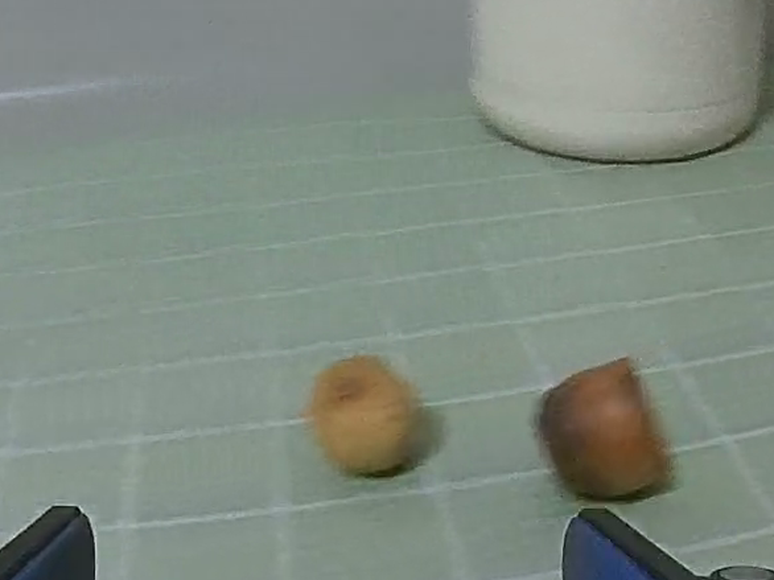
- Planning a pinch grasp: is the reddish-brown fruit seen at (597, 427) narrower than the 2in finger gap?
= Yes.
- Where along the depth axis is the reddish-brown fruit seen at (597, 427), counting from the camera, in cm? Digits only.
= 20.3
